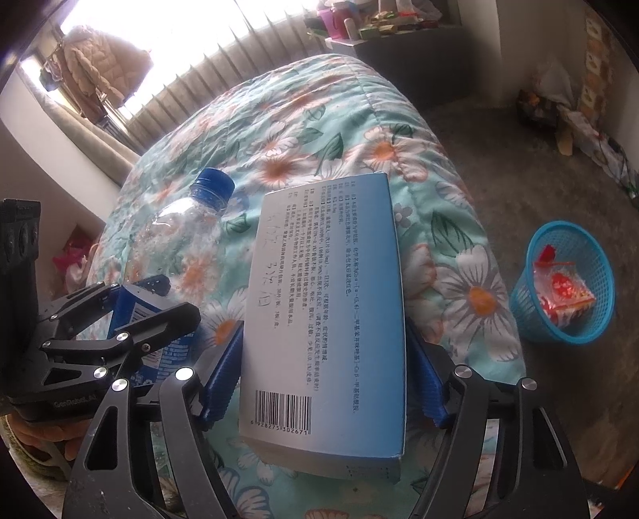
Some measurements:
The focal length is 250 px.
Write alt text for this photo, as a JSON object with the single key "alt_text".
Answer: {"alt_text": "A gripper's two jaws on either side of a white-and-blue printed box over a floral bedspread, with a clear bottle with a blue cap nearby and a blue basket on the floor."}
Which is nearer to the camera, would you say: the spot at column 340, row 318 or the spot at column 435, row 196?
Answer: The spot at column 340, row 318.
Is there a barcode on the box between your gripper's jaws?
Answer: Yes, there is a barcode near the lower left of its printed face.
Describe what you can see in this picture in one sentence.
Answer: My black gripper with blue pads is around a white-and-blue printed box above a flowery bed, with a plastic bottle beside it and a blue bin on the floor to the right.
